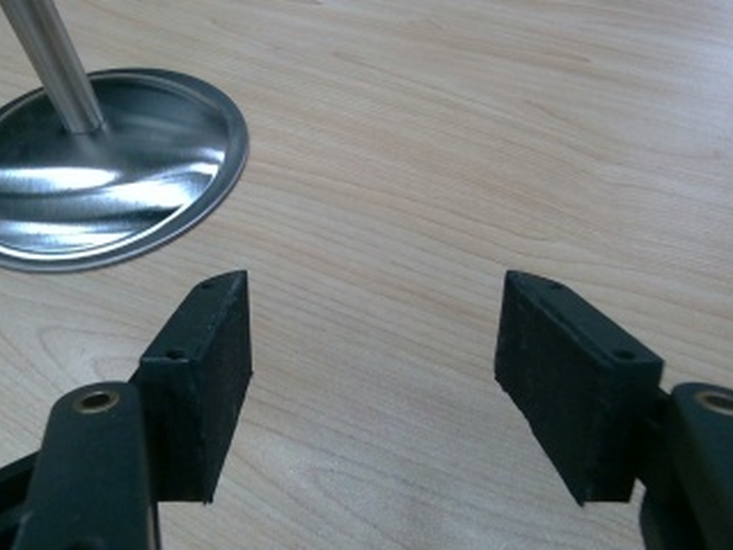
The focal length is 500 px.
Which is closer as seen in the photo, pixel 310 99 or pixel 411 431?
pixel 411 431

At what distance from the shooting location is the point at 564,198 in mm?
235

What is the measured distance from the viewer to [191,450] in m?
0.070

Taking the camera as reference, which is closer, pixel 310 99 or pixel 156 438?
pixel 156 438

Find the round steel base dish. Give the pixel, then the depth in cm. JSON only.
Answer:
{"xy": [95, 173], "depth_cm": 21.9}

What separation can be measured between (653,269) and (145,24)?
0.326m

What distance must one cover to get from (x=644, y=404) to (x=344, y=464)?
106 millimetres

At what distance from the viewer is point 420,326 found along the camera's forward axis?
19.0 cm

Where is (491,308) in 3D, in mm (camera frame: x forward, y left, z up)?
(197, -48, -13)

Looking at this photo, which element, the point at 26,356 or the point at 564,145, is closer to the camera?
the point at 26,356

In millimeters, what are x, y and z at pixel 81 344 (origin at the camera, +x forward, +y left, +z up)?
(178, 107, -26)

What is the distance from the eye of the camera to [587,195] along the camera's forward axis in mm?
236

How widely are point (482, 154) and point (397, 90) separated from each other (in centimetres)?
6.6

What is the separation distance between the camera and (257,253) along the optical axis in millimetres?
208

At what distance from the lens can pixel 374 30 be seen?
318 mm

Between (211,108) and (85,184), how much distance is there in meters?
0.077

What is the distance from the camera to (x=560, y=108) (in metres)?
0.275

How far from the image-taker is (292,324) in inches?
7.41
